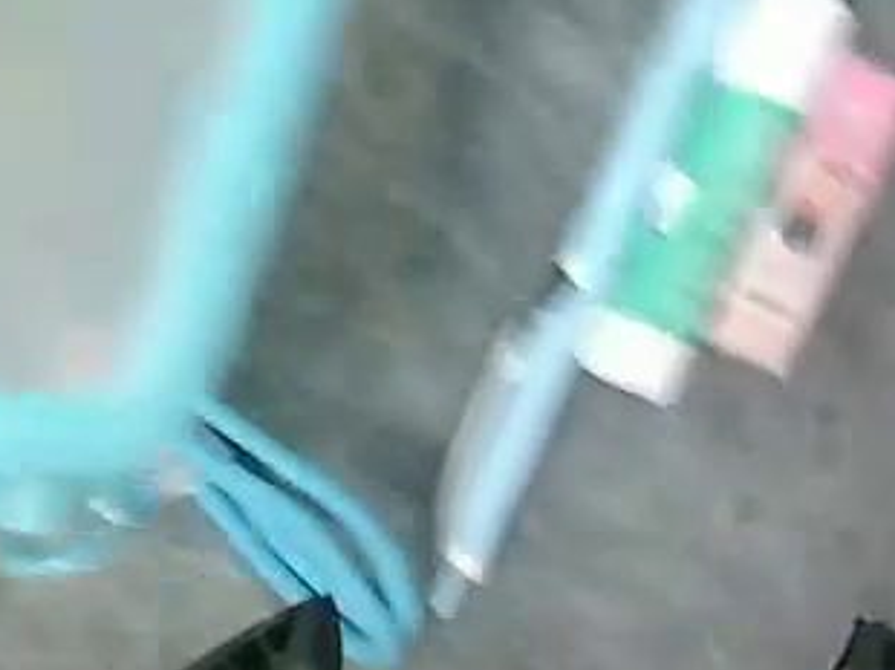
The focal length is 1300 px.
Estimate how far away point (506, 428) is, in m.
0.260
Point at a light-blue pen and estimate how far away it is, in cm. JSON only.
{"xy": [515, 408], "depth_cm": 26.0}
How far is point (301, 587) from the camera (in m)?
0.261
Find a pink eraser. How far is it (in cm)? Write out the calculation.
Pixel: (798, 249)
Endpoints: (740, 357), (887, 70)
Size in the image = √((887 − 740)² + (357 − 70)²) = 322 px
Real size ≈ 6.1 cm
Distance = focal length × real size ÷ size in the image = 1300 × 6.1 ÷ 322 = 24.6 cm
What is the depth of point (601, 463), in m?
0.263
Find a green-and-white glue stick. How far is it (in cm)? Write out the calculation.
Pixel: (792, 27)
Endpoints: (671, 160), (762, 204)
Size in the image = √((762 − 671)² + (204 − 160)²) = 101 px
Real size ≈ 1.9 cm
Distance = focal length × real size ÷ size in the image = 1300 × 1.9 ÷ 101 = 24.5 cm
